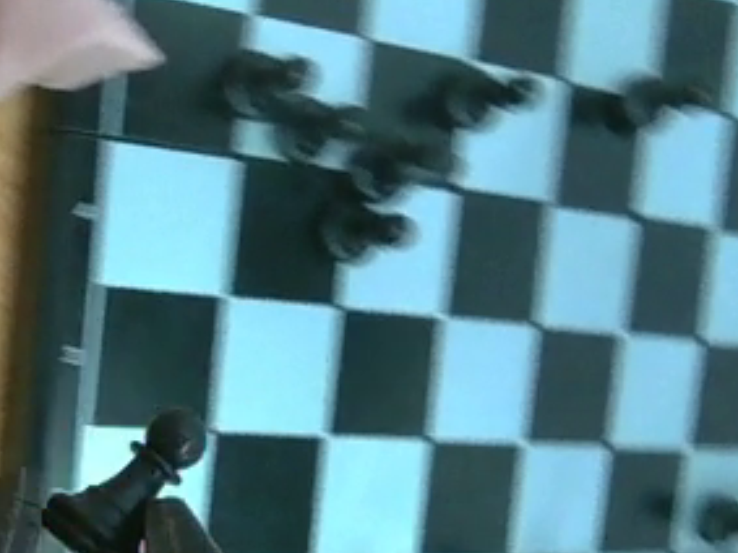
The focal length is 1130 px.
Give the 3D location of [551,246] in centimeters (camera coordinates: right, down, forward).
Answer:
(4.6, -0.7, 32.1)

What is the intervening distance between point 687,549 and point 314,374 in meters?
0.144

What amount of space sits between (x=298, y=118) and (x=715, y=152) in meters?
0.146

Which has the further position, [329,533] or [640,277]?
[640,277]

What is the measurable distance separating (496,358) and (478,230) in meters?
0.034

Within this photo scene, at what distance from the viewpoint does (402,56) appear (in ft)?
0.954

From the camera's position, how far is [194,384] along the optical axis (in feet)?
0.849

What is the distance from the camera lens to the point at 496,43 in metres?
0.308

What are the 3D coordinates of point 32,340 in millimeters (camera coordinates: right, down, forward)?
(-73, 14, 238)

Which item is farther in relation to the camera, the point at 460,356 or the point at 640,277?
the point at 640,277

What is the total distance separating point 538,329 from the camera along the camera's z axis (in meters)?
0.319

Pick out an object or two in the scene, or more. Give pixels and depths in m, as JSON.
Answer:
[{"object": "black pawn", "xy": [134, 494], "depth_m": 0.136}]

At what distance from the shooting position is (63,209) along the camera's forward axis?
9.43 inches

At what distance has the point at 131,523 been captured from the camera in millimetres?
134

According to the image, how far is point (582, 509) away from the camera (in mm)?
332

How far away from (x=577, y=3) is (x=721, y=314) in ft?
0.338

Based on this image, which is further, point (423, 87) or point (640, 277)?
point (640, 277)

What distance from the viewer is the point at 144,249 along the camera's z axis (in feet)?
0.822
